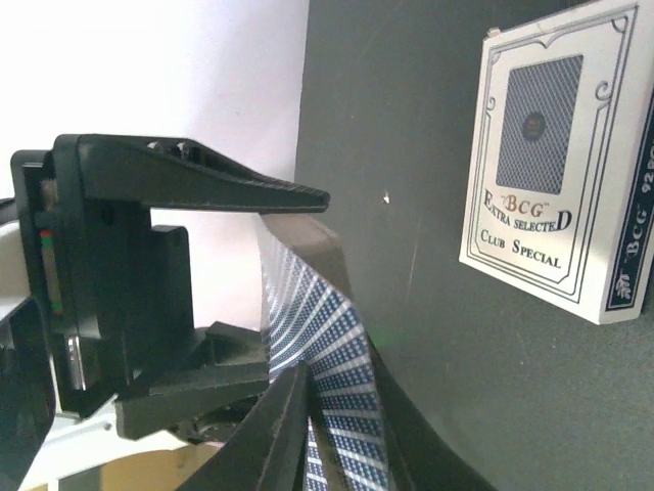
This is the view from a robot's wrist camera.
**Question:** Which has the larger distance to the camera, the surface at 417,403 or the surface at 121,173? Answer in a sentence.
**Answer:** As for the surface at 417,403 and the surface at 121,173, the farther away is the surface at 417,403.

**Question:** Which has the larger distance to the camera, the surface at 375,285 or the surface at 602,264? Answer in a sentence.
**Answer:** As for the surface at 375,285 and the surface at 602,264, the farther away is the surface at 375,285.

**Question:** Which has the larger distance to the camera, the surface at 613,178 or the surface at 62,312? Answer in a sentence.
**Answer:** As for the surface at 613,178 and the surface at 62,312, the farther away is the surface at 62,312.

**Question:** Straight-line distance, the surface at 602,264 to the surface at 121,173 in centimetres? Tell me briefly.
**Answer:** Straight-line distance, the surface at 602,264 to the surface at 121,173: 14.7cm.

**Question:** Quick one: depth of the surface at 567,273 in centimetres? Answer in a sentence.
**Answer:** By my estimate, the surface at 567,273 is 12.2cm from the camera.

